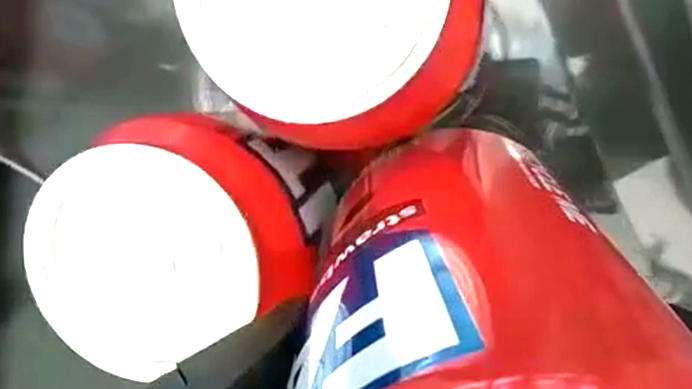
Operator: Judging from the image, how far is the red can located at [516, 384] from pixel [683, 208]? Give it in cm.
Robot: roughly 20.4 cm
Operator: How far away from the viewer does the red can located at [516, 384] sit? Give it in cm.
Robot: roughly 5.4 cm
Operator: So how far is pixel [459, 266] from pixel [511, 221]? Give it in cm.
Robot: roughly 1.5 cm
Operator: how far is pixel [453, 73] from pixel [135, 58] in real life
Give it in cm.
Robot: roughly 19.1 cm
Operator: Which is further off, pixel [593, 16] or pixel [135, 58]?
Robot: pixel [135, 58]
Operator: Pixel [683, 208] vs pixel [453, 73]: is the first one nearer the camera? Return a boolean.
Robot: false
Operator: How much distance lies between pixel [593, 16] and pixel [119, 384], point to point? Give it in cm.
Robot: roughly 27.7 cm
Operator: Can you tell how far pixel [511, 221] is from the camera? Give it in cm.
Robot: roughly 8.4 cm
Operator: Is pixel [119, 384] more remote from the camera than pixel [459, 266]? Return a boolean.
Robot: true
